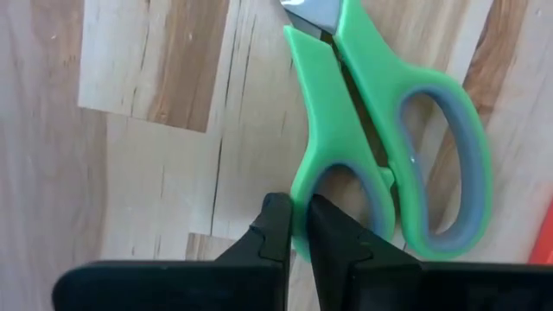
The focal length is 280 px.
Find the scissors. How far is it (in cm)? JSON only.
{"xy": [389, 79], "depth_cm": 9.6}
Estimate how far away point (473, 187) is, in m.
0.105
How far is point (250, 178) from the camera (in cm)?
10.8
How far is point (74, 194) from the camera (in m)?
0.107
